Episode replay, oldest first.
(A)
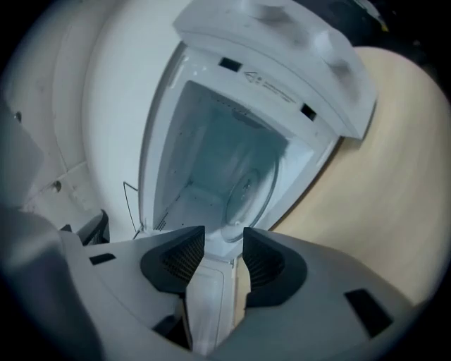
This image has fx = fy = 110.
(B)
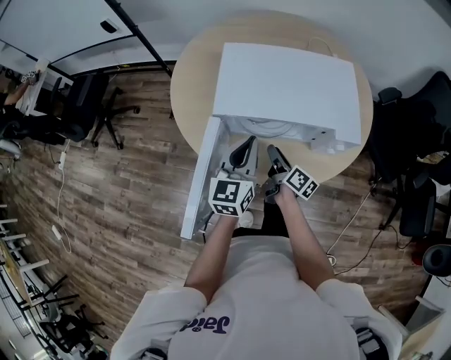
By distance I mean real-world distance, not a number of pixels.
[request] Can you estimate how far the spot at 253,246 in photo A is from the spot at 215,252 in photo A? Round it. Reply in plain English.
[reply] Roughly 20 centimetres in a straight line.
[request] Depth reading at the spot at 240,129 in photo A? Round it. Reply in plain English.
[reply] Roughly 34 centimetres from the viewpoint.
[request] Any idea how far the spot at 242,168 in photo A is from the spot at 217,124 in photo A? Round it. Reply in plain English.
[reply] Estimated: 18 centimetres.
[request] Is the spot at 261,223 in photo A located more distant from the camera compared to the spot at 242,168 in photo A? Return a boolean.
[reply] false
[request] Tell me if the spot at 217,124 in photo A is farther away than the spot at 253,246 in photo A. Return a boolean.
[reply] true
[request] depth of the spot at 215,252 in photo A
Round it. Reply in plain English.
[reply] Maybe 23 centimetres.
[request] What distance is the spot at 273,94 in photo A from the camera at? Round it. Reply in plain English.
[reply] Roughly 9 centimetres from the viewpoint.
